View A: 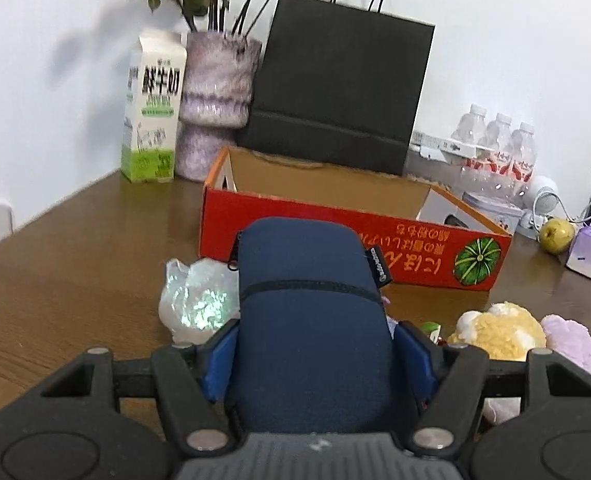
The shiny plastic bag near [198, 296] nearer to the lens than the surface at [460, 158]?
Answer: yes
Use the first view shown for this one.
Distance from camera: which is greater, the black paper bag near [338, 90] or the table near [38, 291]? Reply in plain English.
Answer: I'd go with the black paper bag.
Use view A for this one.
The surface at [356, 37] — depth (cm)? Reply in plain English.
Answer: Roughly 54.0 centimeters.
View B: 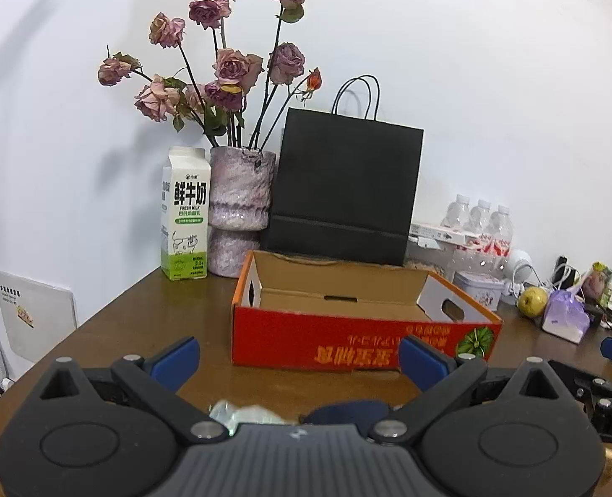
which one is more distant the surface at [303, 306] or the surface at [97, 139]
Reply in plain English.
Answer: The surface at [97, 139] is farther.
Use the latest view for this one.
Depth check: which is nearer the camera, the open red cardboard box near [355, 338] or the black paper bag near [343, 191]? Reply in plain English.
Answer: The open red cardboard box is in front.
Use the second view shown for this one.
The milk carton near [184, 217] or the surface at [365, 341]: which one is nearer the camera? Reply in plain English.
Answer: The surface at [365, 341], I think.
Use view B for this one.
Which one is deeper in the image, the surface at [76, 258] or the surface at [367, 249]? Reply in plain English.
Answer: The surface at [76, 258], I'd say.
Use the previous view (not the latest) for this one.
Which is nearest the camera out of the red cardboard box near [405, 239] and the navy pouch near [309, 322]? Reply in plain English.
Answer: Should be the navy pouch.
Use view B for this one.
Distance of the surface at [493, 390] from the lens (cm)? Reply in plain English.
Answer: 7.9 centimeters.
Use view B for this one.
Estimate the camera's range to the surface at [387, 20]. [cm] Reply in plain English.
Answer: That's 57.9 centimeters.
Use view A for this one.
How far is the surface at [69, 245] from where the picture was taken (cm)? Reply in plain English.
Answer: Around 33.5 centimeters.
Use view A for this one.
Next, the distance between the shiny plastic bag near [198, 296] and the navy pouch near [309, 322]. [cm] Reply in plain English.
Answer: Just about 10.5 centimeters.
